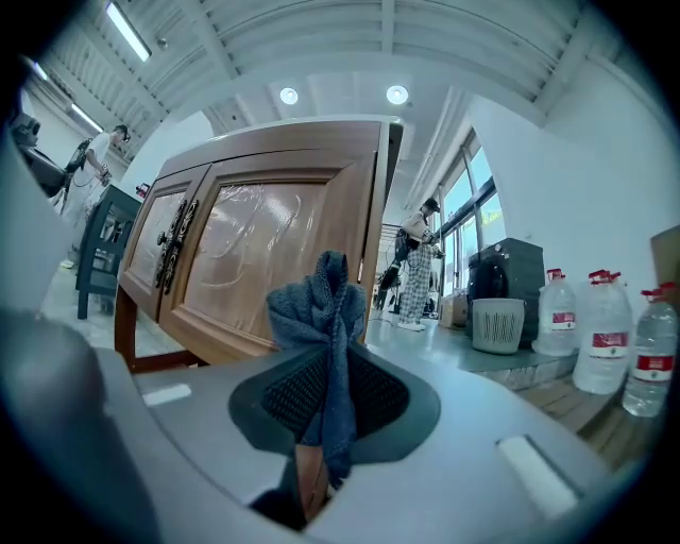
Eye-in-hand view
Checking: how far is the spot at pixel (287,226) from my camera right now (metres)?
Answer:
0.170
If I'm looking through this camera, how far away is the cloth at (321,308) (metres)?
Answer:
0.111
Tell me how far it is between the spot at pixel (412,204) and the cloth at (321,308). (in metres)
Answer:
7.417
